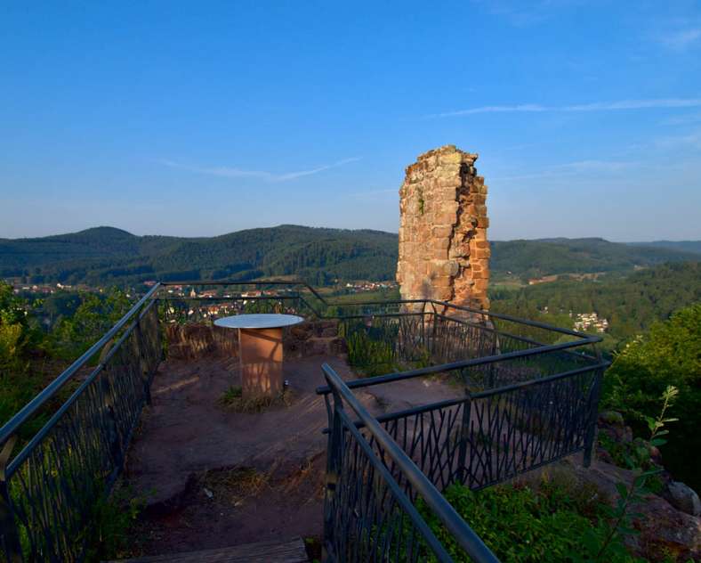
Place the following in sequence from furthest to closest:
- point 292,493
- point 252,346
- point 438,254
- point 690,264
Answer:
1. point 690,264
2. point 438,254
3. point 252,346
4. point 292,493

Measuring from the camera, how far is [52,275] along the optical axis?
103 feet

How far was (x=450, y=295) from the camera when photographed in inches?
297

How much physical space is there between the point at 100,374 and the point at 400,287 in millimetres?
6764

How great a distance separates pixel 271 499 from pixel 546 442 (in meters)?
2.45

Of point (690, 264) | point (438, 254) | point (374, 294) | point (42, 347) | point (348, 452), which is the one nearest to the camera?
point (348, 452)

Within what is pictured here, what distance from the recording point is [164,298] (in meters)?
6.36

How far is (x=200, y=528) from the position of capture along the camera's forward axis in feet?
9.06

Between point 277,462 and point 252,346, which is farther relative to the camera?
point 252,346

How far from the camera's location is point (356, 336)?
261 inches

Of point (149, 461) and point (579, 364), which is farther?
point (579, 364)

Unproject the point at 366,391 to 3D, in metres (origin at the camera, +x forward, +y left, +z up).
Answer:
(5.27, -0.21, -1.49)

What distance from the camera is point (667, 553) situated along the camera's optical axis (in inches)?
121

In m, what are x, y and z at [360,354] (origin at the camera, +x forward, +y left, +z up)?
(6.48, -0.17, -1.21)

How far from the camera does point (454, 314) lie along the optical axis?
23.9ft

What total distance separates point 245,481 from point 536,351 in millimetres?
2628

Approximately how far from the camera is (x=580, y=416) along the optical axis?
3699mm

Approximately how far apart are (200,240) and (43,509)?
5037 centimetres

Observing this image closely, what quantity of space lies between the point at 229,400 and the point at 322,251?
39939mm

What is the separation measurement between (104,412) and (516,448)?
329 centimetres

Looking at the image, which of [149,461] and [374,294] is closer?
[149,461]

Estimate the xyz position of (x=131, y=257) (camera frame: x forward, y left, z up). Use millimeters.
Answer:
(43469, 24559, 2640)

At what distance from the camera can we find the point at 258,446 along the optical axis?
3.72 metres
